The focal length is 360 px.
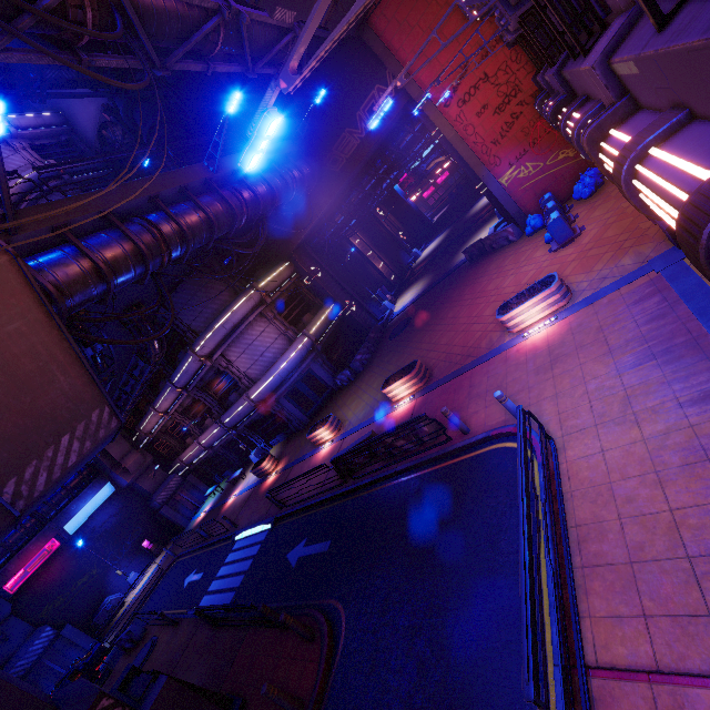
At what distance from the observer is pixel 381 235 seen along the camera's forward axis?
3997 cm

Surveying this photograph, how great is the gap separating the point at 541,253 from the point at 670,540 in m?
13.2

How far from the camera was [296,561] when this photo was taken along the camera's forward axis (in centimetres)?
1310

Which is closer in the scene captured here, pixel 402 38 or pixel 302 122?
pixel 402 38

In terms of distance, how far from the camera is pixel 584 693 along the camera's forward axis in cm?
455

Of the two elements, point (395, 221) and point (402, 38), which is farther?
point (395, 221)

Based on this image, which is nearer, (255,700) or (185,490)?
(255,700)

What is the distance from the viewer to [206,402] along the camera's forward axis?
27734 millimetres

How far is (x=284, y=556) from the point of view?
46.4 ft

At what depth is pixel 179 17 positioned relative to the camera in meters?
10.5

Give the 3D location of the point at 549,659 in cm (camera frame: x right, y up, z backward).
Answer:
(292, -456, -532)

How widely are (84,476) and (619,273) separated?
40.4 meters

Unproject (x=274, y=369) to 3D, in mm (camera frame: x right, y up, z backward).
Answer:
(-5282, -983, -23312)

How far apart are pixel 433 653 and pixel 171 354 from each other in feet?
83.4

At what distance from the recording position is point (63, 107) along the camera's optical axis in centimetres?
2931

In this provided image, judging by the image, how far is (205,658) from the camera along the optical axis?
12.7m

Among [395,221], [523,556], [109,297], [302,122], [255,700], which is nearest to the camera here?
[523,556]

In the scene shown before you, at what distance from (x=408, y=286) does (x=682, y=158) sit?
30.9m

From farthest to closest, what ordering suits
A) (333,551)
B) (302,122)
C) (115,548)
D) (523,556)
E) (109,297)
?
(115,548) > (302,122) > (333,551) > (109,297) > (523,556)

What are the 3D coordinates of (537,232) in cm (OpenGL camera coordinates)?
(913, 613, -1777)

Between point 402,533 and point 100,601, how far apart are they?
33.3m

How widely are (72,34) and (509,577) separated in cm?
1525

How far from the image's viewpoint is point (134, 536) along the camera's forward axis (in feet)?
107
